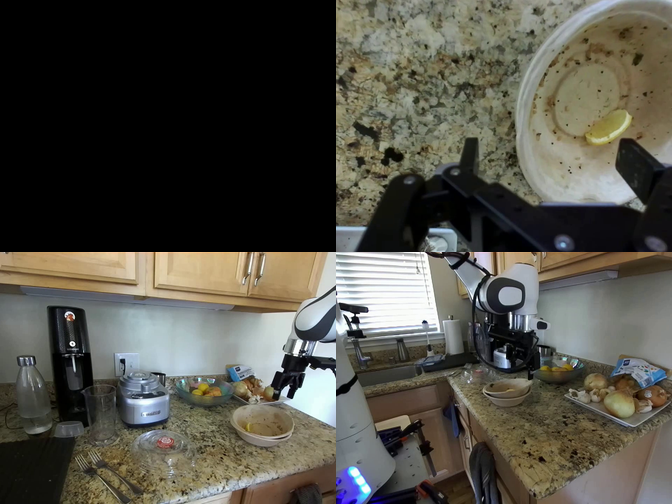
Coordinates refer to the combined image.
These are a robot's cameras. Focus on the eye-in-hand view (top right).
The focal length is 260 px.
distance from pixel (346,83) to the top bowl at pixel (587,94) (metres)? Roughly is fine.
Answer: 0.26
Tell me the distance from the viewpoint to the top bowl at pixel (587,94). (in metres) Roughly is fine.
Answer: 0.28
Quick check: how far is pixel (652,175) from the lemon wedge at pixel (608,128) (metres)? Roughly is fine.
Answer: 0.17
